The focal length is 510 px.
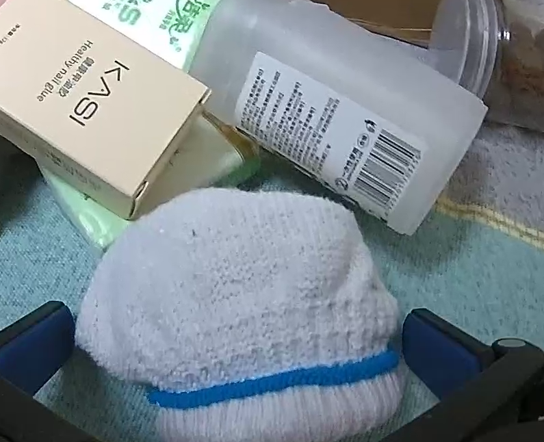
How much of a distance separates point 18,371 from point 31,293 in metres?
0.06

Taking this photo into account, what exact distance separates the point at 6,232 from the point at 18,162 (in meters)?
0.03

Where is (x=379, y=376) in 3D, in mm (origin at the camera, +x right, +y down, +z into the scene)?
(24, 35, 108)

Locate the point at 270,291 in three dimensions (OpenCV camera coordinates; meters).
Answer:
(0.000, 0.015, 0.106)

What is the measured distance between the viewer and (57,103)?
12.3 cm

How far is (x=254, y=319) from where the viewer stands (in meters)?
0.10

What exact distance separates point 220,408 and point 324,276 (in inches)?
1.40

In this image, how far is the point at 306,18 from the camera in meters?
0.14

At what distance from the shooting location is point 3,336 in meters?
0.10

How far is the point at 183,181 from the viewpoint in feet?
0.50

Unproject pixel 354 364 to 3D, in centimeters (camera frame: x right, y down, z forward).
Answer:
(1.8, 3.1, 10.7)

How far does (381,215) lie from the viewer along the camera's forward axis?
5.40 inches

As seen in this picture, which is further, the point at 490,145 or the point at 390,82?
the point at 490,145

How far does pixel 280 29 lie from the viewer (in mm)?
135

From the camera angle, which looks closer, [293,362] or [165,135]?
[293,362]

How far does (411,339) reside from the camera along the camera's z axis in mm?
125

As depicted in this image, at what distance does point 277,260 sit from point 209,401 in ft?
0.11

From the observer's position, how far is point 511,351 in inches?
3.53

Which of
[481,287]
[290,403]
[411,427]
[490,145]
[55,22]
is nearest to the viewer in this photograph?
[411,427]

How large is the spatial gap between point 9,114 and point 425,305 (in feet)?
0.45

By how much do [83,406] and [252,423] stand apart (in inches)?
2.49

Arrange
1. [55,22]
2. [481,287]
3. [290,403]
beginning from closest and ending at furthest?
[290,403] → [55,22] → [481,287]

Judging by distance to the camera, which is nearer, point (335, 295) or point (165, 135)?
point (335, 295)
